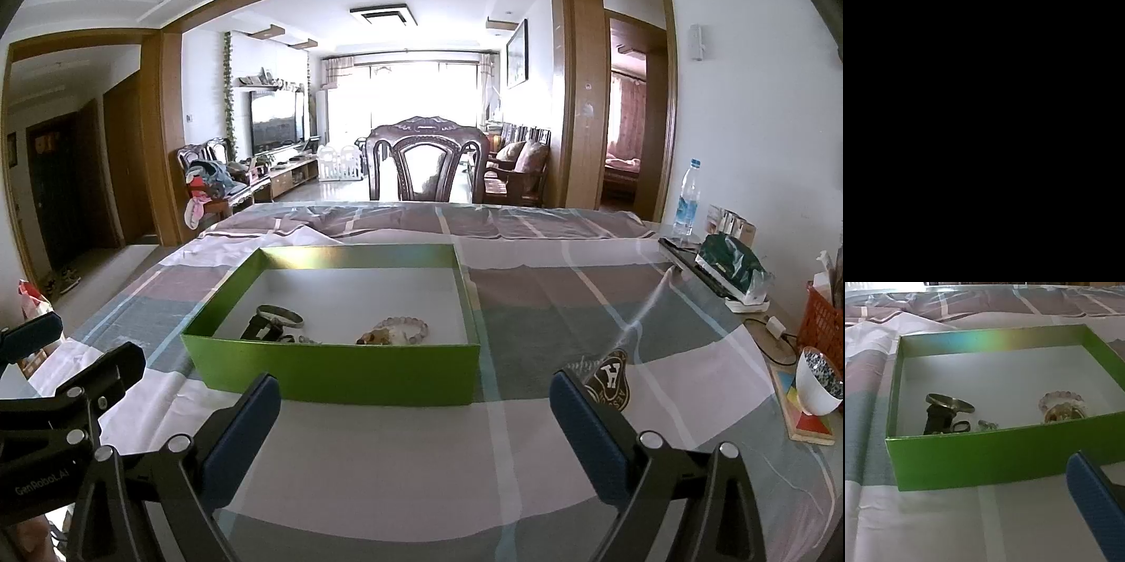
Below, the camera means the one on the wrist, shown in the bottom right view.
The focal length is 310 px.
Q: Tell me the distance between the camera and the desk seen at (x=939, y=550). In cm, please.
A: The estimated depth of the desk seen at (x=939, y=550) from the camera is 25.0 centimeters.
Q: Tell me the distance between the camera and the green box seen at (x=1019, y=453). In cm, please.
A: The estimated depth of the green box seen at (x=1019, y=453) from the camera is 28.2 centimeters.
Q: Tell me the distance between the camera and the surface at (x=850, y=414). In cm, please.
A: The estimated depth of the surface at (x=850, y=414) from the camera is 37.5 centimeters.
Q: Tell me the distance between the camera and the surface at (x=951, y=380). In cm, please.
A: The estimated depth of the surface at (x=951, y=380) from the camera is 43.9 centimeters.
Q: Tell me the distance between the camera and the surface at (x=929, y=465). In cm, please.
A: The estimated depth of the surface at (x=929, y=465) from the camera is 27.3 centimeters.
